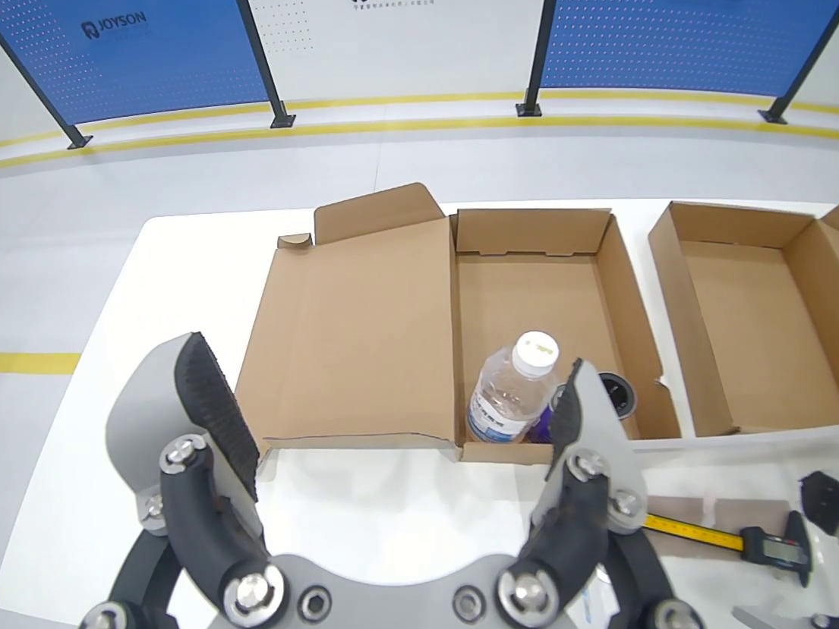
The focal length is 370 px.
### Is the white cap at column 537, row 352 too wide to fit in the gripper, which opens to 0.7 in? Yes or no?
yes

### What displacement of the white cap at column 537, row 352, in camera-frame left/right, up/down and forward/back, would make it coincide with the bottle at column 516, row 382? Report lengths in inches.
left: 0.3; down: 0.9; forward: 0.9

